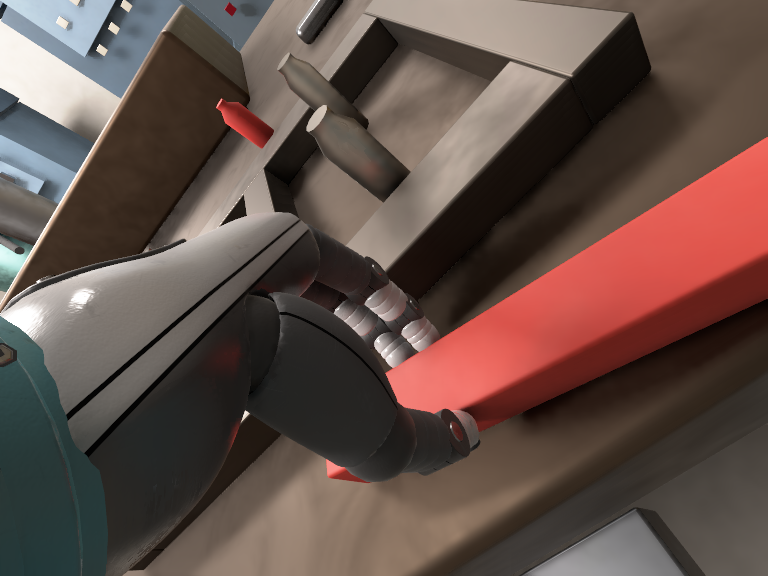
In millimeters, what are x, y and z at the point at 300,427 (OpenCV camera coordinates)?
(-19, 31, 88)

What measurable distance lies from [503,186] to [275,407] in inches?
6.67

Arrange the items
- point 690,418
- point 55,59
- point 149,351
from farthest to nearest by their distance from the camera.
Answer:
point 55,59 → point 690,418 → point 149,351

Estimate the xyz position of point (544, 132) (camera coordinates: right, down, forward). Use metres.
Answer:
(0.080, -0.077, 0.195)

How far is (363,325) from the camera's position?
18.8 cm

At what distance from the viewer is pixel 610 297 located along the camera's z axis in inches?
5.28

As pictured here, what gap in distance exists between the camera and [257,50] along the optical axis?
100.8cm

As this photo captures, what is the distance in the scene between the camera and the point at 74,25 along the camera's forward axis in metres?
4.506

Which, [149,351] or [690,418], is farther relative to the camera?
[690,418]

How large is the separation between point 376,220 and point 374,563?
0.182 metres

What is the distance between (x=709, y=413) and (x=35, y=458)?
0.590ft

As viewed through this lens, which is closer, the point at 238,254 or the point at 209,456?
the point at 209,456

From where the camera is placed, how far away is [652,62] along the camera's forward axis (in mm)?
196

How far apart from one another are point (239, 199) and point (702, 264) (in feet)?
1.455

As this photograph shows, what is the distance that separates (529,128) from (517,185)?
1.16 inches

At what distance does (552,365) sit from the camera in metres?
0.139

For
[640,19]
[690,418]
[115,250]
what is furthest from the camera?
[115,250]

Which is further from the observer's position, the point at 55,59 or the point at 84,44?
the point at 55,59

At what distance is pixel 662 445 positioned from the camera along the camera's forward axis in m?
0.144

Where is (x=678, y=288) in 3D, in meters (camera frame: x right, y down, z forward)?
(0.091, 0.000, 0.121)

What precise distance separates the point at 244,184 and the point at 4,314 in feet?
1.447

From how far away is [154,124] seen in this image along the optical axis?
0.779m

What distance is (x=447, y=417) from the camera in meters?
0.134
